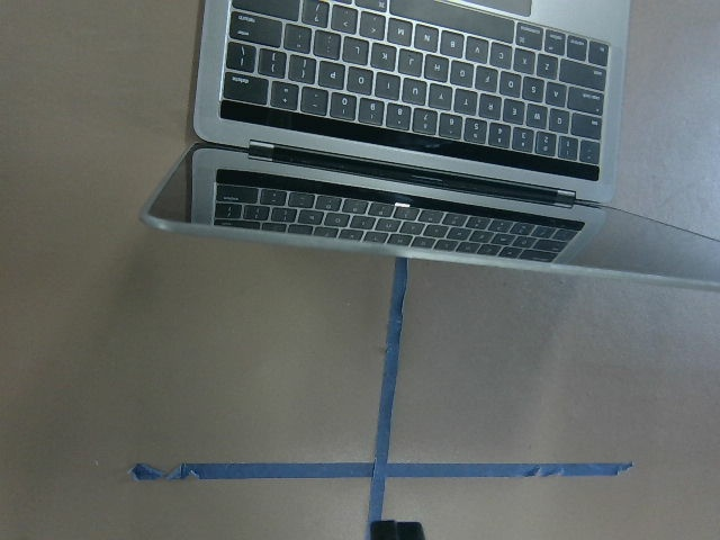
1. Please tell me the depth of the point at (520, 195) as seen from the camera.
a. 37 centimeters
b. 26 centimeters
a. 37 centimeters
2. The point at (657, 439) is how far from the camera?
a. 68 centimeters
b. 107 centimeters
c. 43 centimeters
c. 43 centimeters
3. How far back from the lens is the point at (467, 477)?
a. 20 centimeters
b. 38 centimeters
b. 38 centimeters
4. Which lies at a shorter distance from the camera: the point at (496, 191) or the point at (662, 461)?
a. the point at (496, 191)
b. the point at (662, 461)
a. the point at (496, 191)
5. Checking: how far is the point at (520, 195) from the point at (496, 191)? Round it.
2 centimeters
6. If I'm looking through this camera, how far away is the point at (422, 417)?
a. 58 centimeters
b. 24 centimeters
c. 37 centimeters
c. 37 centimeters
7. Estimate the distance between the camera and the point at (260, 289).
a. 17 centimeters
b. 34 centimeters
b. 34 centimeters
